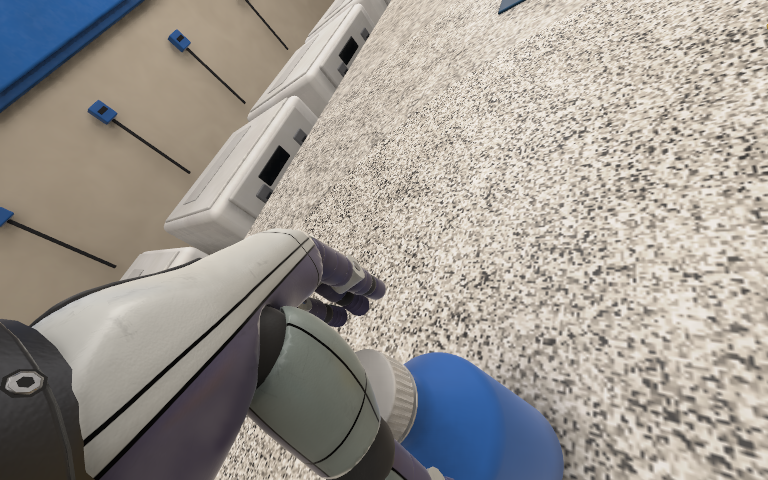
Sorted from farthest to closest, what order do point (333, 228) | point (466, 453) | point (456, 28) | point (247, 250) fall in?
point (456, 28) → point (333, 228) → point (466, 453) → point (247, 250)

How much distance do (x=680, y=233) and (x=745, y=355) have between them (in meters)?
0.113

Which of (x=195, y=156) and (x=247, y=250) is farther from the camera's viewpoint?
(x=195, y=156)

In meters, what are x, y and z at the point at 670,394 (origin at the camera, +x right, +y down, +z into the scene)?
(0.221, 0.119, 0.239)

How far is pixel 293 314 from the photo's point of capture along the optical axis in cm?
8.3

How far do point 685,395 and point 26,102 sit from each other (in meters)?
3.095

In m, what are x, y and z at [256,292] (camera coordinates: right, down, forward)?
(-0.033, 0.013, 0.079)

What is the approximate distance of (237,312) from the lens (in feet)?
0.226

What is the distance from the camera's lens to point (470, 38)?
795 mm

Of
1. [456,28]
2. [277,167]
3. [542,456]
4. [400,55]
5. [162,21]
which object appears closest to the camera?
[542,456]

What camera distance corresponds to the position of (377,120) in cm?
86.2

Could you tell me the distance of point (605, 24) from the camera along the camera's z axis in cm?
51.6

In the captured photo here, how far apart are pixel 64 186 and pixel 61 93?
1.997 feet

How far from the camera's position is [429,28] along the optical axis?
1.022 metres

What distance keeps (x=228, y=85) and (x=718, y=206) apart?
3.356 metres

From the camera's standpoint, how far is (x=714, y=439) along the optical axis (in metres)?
0.214

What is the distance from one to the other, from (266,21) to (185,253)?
3068 millimetres

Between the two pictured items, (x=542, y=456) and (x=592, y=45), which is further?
(x=592, y=45)

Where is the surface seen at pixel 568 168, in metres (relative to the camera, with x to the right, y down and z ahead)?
(0.242, -0.094, 0.405)

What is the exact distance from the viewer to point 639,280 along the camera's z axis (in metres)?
0.291

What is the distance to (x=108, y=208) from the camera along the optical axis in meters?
2.158

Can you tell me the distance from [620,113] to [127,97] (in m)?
3.007

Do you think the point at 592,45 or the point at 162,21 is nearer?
the point at 592,45
